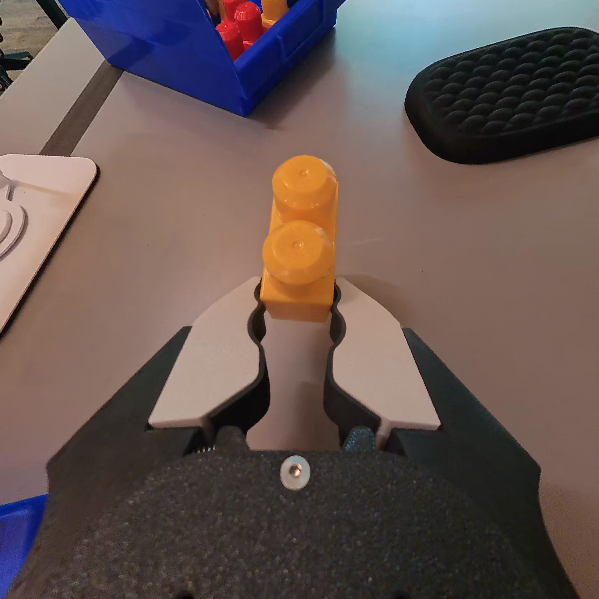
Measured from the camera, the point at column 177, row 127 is 29.3 cm away.
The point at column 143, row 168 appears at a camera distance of 27.5 cm.
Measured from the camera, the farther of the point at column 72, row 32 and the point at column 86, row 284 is the point at column 72, row 32.
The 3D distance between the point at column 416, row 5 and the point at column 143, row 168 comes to 38.9 cm.
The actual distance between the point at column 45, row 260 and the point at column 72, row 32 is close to 45.0 cm.
